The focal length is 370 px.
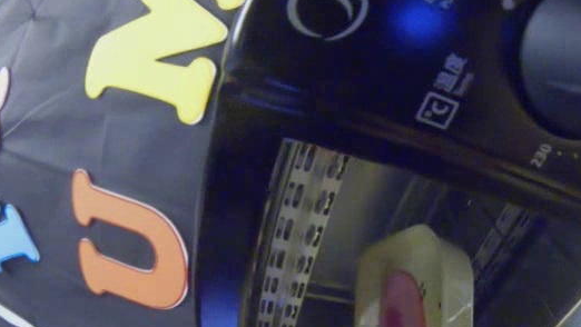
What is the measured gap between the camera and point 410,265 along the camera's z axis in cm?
17.3

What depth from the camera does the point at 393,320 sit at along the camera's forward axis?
0.175m

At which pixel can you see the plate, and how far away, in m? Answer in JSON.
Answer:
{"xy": [411, 317], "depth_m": 0.155}

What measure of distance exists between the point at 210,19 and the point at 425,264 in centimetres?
54.7

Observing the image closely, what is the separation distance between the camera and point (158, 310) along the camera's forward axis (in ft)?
2.447

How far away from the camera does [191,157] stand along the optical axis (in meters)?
0.583

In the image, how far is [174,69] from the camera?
554mm

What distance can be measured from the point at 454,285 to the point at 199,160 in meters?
0.510

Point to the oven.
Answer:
[353, 185]

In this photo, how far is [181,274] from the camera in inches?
26.84

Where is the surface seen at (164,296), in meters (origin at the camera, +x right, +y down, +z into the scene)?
(-0.304, 0.293, 0.702)

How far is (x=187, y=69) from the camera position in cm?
55.5

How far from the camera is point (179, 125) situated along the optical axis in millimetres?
570

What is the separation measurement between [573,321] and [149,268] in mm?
733

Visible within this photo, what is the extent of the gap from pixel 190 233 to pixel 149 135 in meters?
0.212

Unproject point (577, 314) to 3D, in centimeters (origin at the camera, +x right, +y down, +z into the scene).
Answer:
(12.8, 7.9, 11.1)
